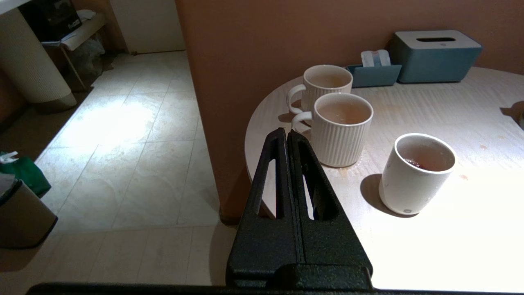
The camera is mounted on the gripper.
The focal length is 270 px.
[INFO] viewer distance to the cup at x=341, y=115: 483 mm
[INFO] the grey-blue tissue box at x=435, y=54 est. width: 133 mm
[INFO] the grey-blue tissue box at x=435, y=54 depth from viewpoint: 615 mm
